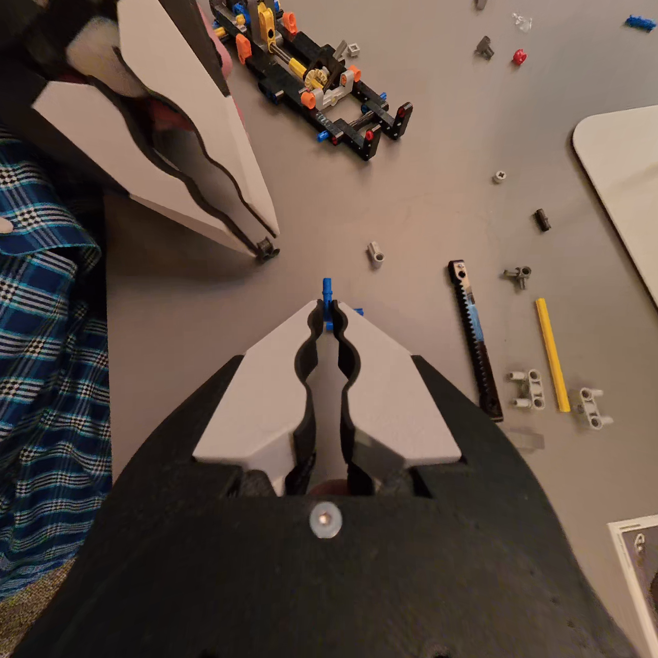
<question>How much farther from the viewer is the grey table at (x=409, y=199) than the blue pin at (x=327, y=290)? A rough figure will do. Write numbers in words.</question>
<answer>two inches</answer>
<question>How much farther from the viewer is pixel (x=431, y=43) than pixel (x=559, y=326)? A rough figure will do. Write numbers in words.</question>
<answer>two inches</answer>
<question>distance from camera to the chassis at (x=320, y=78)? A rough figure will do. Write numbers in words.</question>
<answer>eight inches</answer>
